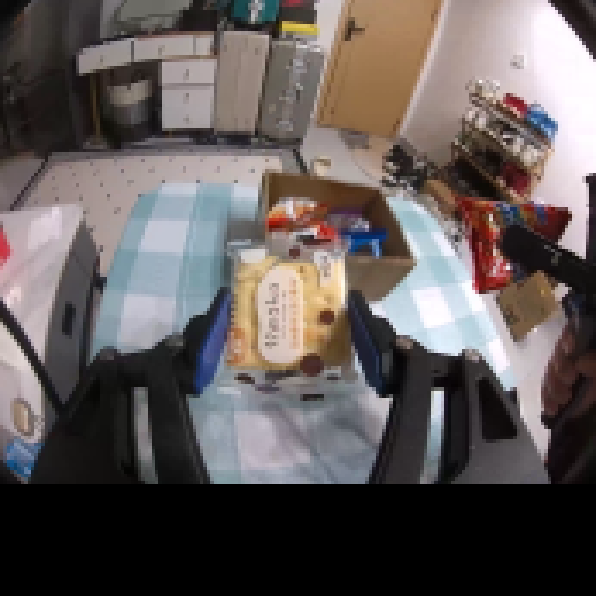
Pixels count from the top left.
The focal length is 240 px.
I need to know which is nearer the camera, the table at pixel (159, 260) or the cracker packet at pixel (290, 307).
cracker packet

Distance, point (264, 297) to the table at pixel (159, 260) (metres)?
0.331

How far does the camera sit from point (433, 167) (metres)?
2.355

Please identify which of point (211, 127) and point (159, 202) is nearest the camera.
point (159, 202)

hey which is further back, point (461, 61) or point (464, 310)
point (461, 61)

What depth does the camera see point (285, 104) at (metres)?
1.898

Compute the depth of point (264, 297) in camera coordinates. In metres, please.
0.121

